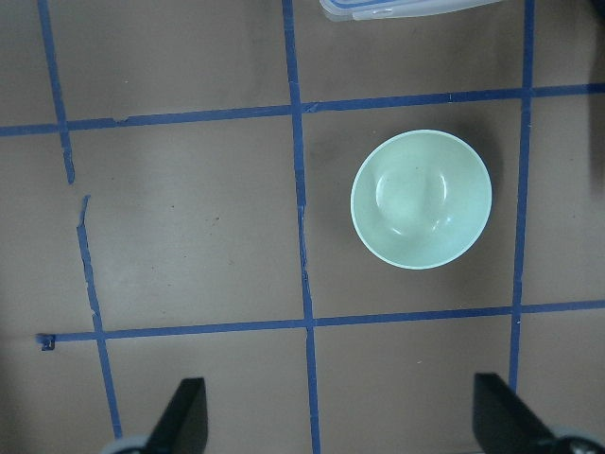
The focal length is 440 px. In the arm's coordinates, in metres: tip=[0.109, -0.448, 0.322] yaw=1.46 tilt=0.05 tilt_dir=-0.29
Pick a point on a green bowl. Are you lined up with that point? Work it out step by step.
Green bowl: pixel (421, 193)
Where the gripper would land: (318, 231)
Offset right in the picture: about 0.110 m
Offset up in the picture: about 0.040 m
Picture right, in the arm's axes = (cos(yaw), sin(yaw)) = (cos(1.46), sin(1.46)) = (0.111, 0.994)
Picture up, in the arm's axes = (-sin(yaw), cos(yaw)) = (-0.994, 0.111)
Move = offset right * picture right + offset up * picture up = 0.110 * (0.111, 0.994) + 0.040 * (-0.994, 0.111) = (-0.028, 0.114) m
Target = tip + move = (0.109, -0.448) + (-0.028, 0.114) = (0.081, -0.334) m
Length of the move = sqrt((-0.028)^2 + 0.114^2) = 0.117 m
Lined up (within 0.02 m)? 0.117 >= 0.02, so no
